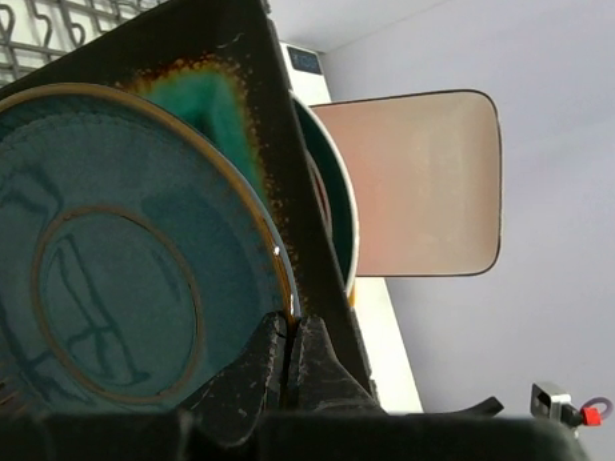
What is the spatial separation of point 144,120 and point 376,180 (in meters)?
0.321

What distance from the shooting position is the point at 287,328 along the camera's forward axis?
13.1 centimetres

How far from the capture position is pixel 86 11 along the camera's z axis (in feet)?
1.376

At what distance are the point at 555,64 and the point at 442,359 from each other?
0.507m

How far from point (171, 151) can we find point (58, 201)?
0.164 feet

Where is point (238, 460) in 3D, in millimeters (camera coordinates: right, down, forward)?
(-6, 21, 45)

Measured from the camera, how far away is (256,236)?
0.151 m

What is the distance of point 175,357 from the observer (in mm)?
173

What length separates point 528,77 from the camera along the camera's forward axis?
0.787 meters

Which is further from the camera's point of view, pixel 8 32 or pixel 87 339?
pixel 8 32

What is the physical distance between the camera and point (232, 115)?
21.7 centimetres

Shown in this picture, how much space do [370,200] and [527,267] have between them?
487mm

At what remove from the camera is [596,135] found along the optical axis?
2.508 feet

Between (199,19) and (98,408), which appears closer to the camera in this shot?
(98,408)

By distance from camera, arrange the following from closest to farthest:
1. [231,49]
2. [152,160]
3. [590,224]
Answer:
[152,160] < [231,49] < [590,224]

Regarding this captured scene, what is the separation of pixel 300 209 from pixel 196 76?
71 millimetres

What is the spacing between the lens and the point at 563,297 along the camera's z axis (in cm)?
81.9

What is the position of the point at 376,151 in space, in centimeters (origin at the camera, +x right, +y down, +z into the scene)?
(5.9, -6.7, 45.3)

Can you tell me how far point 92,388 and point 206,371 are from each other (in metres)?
0.049

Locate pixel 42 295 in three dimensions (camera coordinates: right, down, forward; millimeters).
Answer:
(-95, 23, 187)

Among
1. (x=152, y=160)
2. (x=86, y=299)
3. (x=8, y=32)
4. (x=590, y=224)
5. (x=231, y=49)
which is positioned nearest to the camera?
(x=152, y=160)

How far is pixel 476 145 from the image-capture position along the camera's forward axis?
0.429 meters

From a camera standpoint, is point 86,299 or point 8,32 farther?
point 8,32
